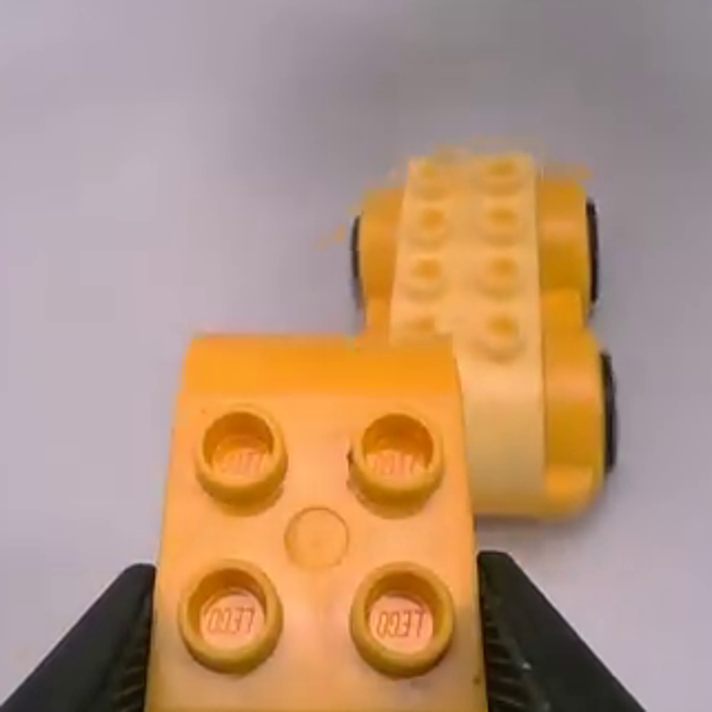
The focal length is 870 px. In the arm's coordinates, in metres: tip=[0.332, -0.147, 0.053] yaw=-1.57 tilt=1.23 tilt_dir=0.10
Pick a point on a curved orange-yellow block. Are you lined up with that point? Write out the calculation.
Curved orange-yellow block: at (318, 533)
Going straight down, the gripper lands at: (316, 608)
Offset right in the image ≈ 0.004 m
Offset up in the image ≈ 0.002 m
Image right, in the arm's axes = (cos(yaw), sin(yaw)) = (cos(-1.57), sin(-1.57)) = (0.001, -1.000)
Image up, in the arm's axes = (-sin(yaw), cos(yaw)) = (1.000, 0.001)
Move = offset right * image right + offset up * image up = 0.004 * (0.001, -1.000) + 0.002 * (1.000, 0.001) = (0.002, -0.004) m
Target = tip + move = (0.332, -0.147) + (0.002, -0.004) = (0.334, -0.151) m
Length of the move = sqrt(0.002^2 + (-0.004)^2) = 0.004 m
Lined up (within 0.02 m)? 0.004 < 0.02, so yes
